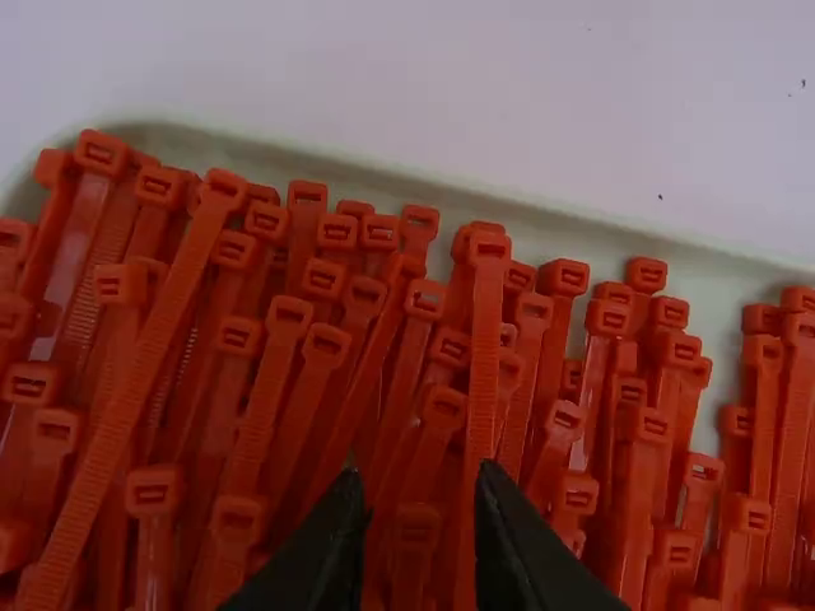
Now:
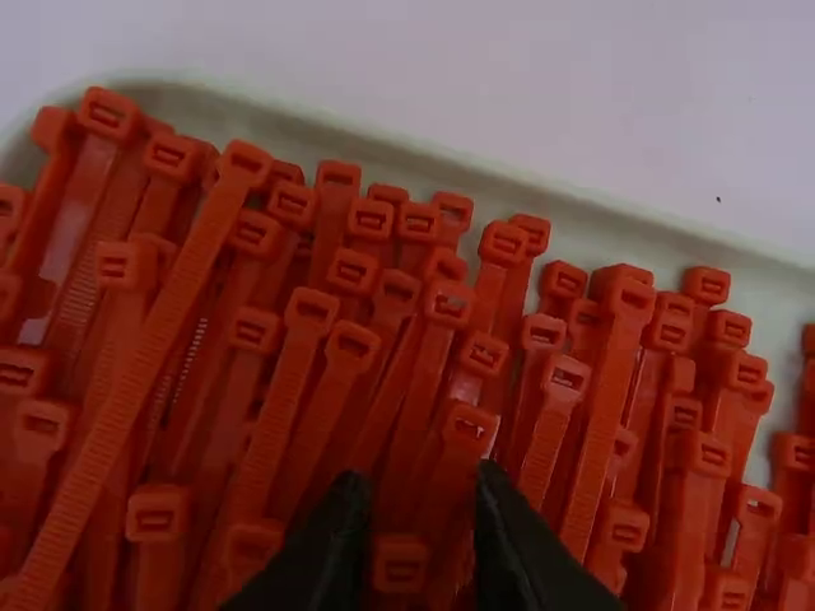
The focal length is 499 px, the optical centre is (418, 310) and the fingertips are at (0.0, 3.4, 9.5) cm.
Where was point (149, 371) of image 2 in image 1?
[146, 378]
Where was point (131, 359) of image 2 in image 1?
[130, 368]
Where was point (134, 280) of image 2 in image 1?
[127, 298]
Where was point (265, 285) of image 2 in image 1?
[247, 295]
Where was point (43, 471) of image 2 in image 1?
[57, 472]
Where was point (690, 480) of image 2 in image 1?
[635, 449]
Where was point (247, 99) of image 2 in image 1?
[226, 132]
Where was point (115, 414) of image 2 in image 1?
[117, 418]
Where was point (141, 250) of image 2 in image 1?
[133, 270]
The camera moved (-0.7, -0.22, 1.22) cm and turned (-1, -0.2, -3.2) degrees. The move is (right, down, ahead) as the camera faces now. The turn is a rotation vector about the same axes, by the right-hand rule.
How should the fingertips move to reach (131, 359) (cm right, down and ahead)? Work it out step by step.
Match in image 1: (130, 368)
Lens distortion: small
Corrected for the turn = (130, 368) rotated by (1, 0.2, 3.2) degrees = (130, 343)
Disparity in y = 343 - 359 = -16 px
Pixels from centre = 343 - 310 = 33 px
Depth = (focal length × move down - pixels from centre × move ahead) / disparity = (499 × (-0.22) - 33 × 1.22) / (-16) = (-109.78 - 40.26) / (-16) = -150.04 / (-16) = 9.4 cm
Right of the camera = (x - centre x) × depth / focal length = (131 - 418) × 9.4 / 499 = -5.4 cm
Down from the camera = (y - centre y) × depth / focal length = (359 - 310) × 9.4 / 499 = 0.9 cm
Offset = (right, down, depth) - fingertips = (-5.4, 0.9, 9.4) - (0.0, 3.4, 9.5) = (-5.4, -2.5, -0.1) cm
Between the fingers? no
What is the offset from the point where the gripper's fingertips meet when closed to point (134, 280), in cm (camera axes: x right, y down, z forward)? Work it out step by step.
Match in image 1: (127, 298)
Lens distortion: small
Corrected for the turn = (127, 298) rotated by (1, 0.2, 3.2) degrees = (130, 273)
Disparity in y = 273 - 280 = -7 px, too small to triangulate
Depth by eye ≈ 8.5 cm
Right of the camera = (x - centre x) × depth / focal length = (134 - 418) × 8.5 / 499 = -4.8 cm
Down from the camera = (y - centre y) × depth / focal length = (280 - 310) × 8.5 / 499 = -0.5 cm
Offset = (right, down, depth) - fingertips = (-4.8, -0.5, 8.5) - (0.0, 3.4, 9.5) = (-4.8, -3.9, -1.0) cm
Between the fingers? no
